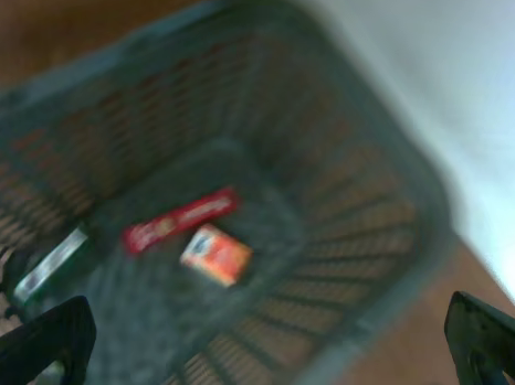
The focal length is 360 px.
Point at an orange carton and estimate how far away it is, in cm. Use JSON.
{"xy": [217, 254], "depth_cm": 47.1}
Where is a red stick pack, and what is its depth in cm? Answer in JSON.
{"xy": [213, 204], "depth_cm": 51.0}
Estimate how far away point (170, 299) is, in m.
0.467
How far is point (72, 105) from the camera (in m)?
0.285
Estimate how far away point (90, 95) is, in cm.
29.0
